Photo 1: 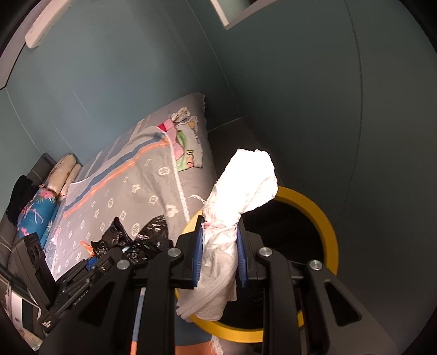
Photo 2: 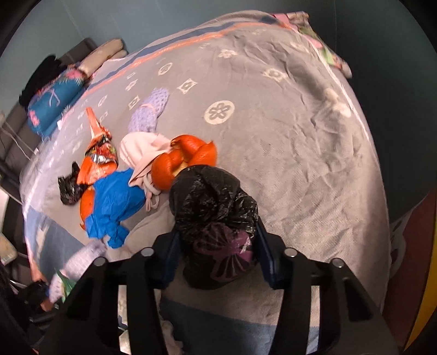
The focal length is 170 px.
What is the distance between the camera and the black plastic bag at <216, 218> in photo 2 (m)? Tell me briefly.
Somewhere near 0.096 m.
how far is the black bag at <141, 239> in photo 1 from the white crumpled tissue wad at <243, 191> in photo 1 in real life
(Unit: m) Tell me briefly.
Straight line: 0.161 m.
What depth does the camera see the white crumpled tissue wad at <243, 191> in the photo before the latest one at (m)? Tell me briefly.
Depth: 0.114 m.
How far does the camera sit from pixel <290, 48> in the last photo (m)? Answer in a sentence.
I'd say 0.221 m.
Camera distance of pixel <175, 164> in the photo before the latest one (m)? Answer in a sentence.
It's 0.596 m away.
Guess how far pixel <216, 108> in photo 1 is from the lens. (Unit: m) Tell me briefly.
Looks like 1.617 m.
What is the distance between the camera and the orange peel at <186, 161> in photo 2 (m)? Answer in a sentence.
The camera is 0.154 m from the orange peel at <186, 161> in photo 2.
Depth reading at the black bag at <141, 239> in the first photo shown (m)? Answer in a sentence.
I'd say 0.194 m.
